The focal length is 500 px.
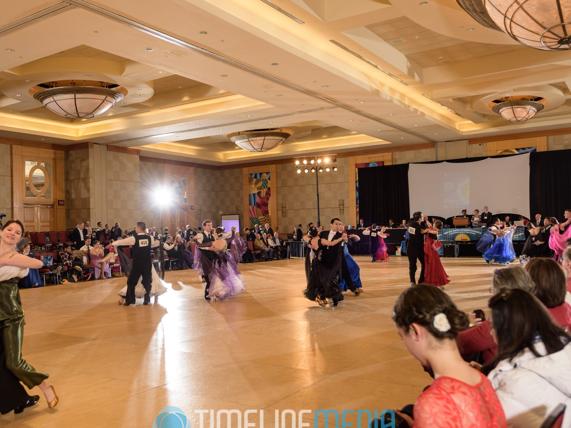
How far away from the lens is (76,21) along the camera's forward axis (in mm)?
7114

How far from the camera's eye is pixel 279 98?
11737mm

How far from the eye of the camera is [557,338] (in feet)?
5.74

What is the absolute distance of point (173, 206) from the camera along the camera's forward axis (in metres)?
21.8

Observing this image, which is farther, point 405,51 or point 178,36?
point 405,51

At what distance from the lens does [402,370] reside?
4.33 m

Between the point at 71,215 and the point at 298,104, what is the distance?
9.58 meters

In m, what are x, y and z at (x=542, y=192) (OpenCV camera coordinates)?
(8.68, -0.73, 17.29)

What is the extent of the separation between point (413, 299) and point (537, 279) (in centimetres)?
124

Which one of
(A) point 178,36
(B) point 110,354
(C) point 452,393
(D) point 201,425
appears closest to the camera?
(C) point 452,393

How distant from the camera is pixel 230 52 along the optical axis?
27.7ft

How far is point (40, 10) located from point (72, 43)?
1.29 m

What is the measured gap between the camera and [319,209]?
868 inches

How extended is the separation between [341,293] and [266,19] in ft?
14.7

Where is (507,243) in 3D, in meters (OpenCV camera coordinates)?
(6.10, 0.81, 14.01)

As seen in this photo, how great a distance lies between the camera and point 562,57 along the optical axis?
398 inches

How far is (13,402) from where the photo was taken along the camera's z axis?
11.1 feet

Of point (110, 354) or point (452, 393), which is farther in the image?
point (110, 354)

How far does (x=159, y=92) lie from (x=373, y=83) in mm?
5733

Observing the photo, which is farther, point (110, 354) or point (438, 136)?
point (438, 136)

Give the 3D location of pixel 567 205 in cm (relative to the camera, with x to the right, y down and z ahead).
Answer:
(939, -28, 1705)

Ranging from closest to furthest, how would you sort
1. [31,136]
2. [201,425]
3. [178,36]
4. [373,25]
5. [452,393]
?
[452,393] → [201,425] → [178,36] → [373,25] → [31,136]

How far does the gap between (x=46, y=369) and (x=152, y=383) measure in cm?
127
